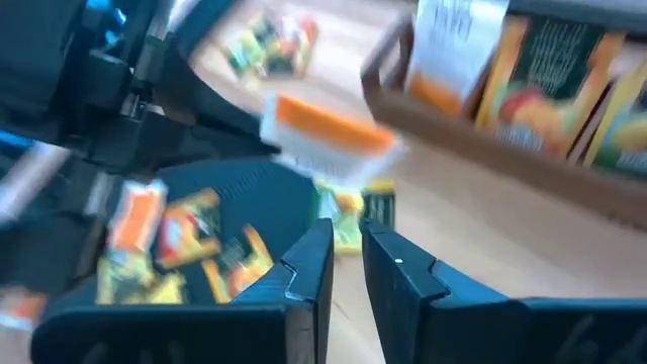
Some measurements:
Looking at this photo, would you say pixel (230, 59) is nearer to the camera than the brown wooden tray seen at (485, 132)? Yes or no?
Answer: no
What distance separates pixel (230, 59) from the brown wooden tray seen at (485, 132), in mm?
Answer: approx. 350 mm
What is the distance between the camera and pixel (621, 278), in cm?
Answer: approx. 20.7 cm
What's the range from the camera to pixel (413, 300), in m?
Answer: approx. 0.067 m
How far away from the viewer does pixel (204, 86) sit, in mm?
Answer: approx. 169 mm
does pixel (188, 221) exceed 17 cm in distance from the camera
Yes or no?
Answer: yes
